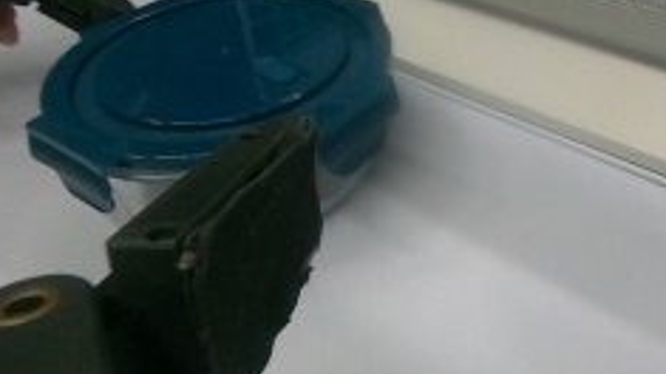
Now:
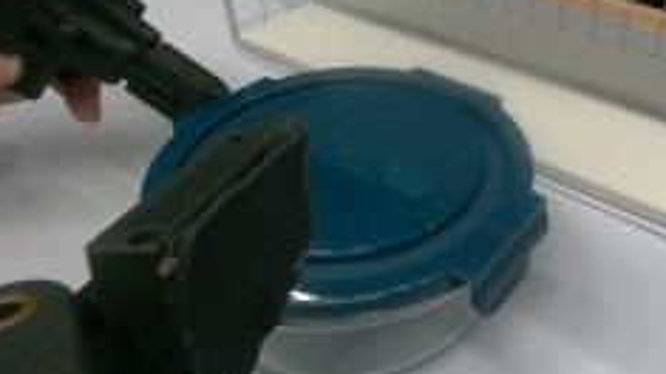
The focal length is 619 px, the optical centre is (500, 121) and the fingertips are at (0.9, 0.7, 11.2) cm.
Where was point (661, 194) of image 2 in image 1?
out of view
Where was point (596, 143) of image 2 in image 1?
[601, 95]
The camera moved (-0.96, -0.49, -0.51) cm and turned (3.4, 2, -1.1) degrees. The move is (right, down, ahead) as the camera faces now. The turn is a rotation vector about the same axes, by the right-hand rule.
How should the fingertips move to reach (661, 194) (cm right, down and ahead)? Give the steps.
Match in image 1: out of view, so can't triangulate
Depth ≈ 32.0 cm
Right of the camera = (x - centre x) × depth / focal length = (661 - 500) × 32.0 / 619 = 8.3 cm
Down from the camera = (y - centre y) × depth / focal length = (194 - 121) × 32.0 / 619 = 3.8 cm
Offset = (right, down, depth) - fingertips = (8.3, 3.8, 32.0) - (0.9, 0.7, 11.2) = (7.4, 3.1, 20.8) cm
Would closing now pinch that exact spot? no
